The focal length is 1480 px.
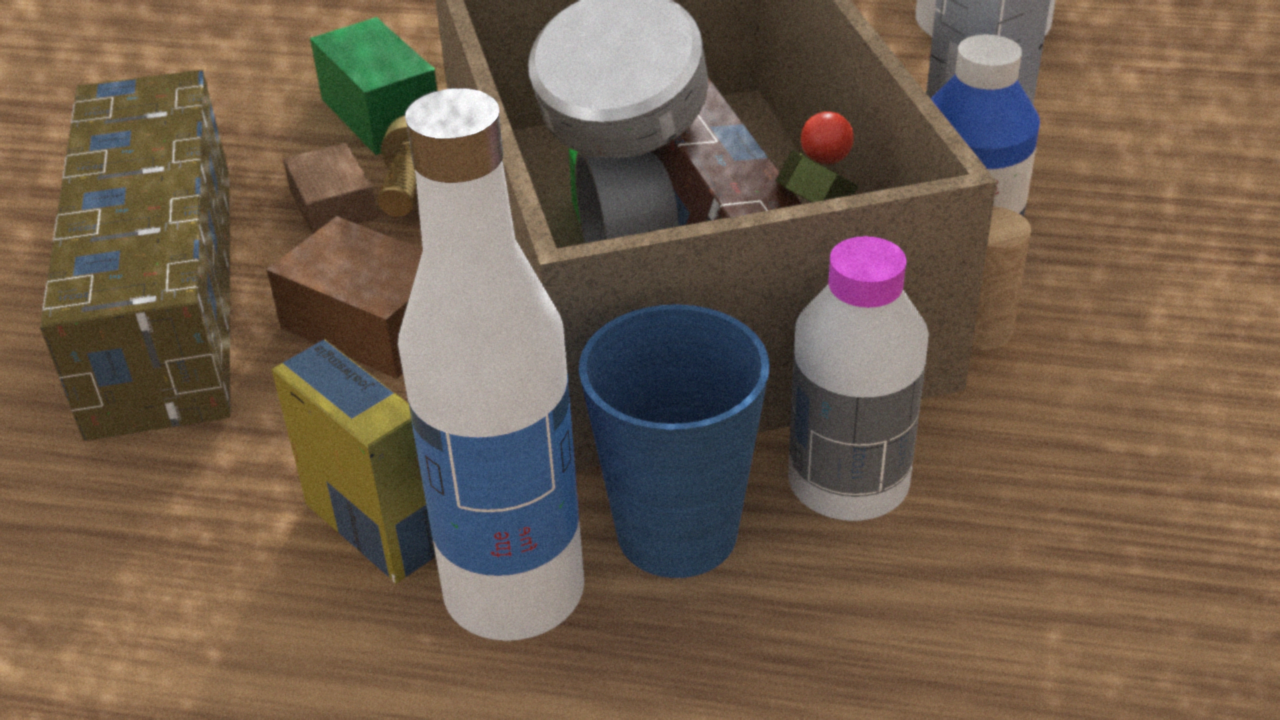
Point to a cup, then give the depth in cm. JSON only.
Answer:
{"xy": [675, 465], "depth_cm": 57.2}

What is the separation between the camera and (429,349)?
0.52m

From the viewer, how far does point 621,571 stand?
632 millimetres

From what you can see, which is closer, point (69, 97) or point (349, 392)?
point (349, 392)

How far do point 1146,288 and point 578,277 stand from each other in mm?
329

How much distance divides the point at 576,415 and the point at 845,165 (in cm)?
23.2

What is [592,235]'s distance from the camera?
0.79m

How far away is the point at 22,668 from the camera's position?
60.2cm

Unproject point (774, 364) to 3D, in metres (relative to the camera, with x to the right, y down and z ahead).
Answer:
(0.061, 0.002, 0.669)

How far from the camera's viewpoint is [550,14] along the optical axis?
33.63 inches

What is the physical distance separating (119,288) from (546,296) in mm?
250

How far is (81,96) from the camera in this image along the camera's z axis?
0.81 metres

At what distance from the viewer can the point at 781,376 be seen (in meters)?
0.68

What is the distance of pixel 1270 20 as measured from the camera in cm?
97.7

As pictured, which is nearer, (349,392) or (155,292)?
(349,392)

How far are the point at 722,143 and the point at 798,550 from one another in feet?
0.69

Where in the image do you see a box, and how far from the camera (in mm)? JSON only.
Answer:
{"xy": [356, 457], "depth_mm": 591}

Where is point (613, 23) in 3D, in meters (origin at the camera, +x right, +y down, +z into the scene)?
(-0.013, -0.164, 0.722)
